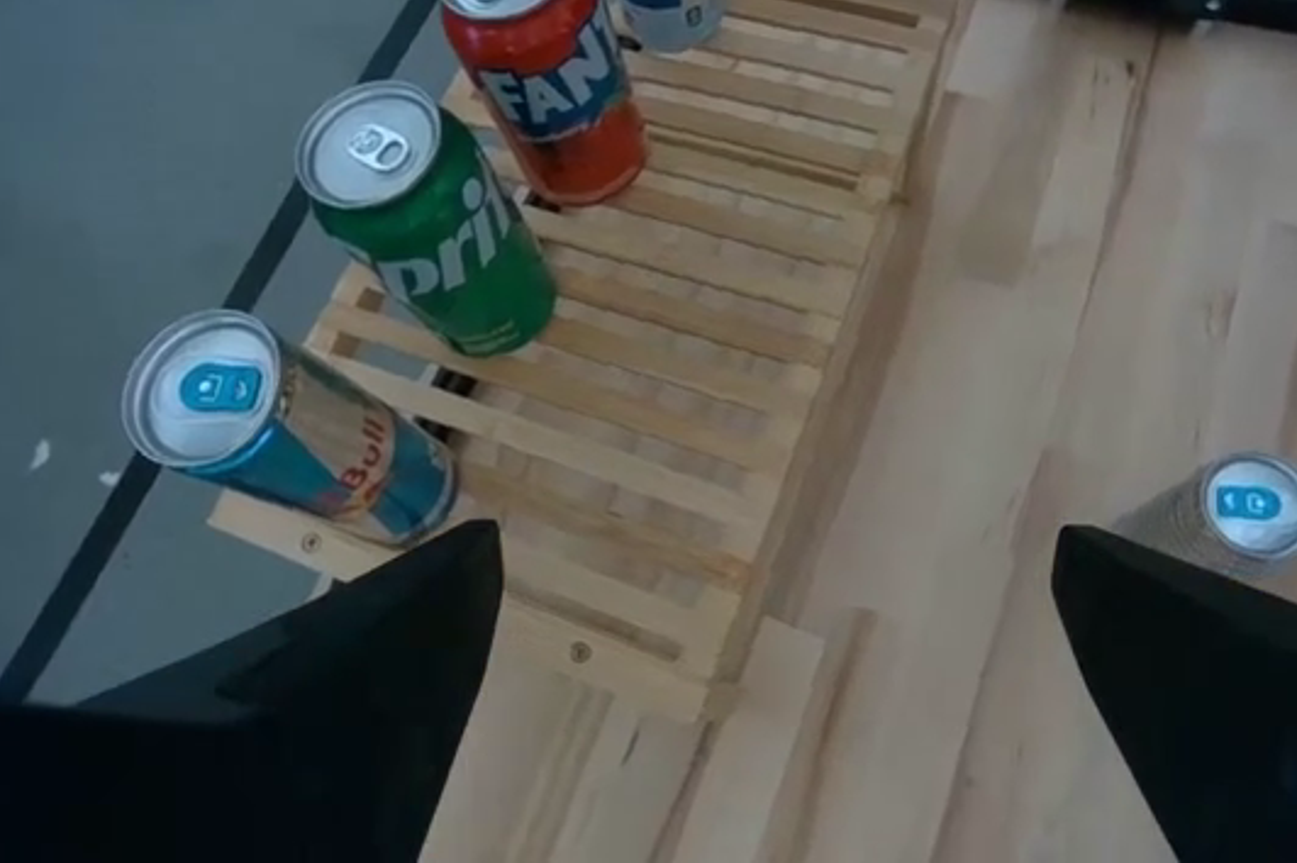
Planning a pinch grasp: is the slim can at column 242, row 413 narrower than the 0.1 m finger gap? -> Yep
Guess how far the slim can at column 242, row 413 is from the lens. Tell me briefly. -> Depth: 0.238 m.
Before the grasp: does the green aluminium can at column 410, row 203 fit within a 0.041 m grip aperture? -> Nope
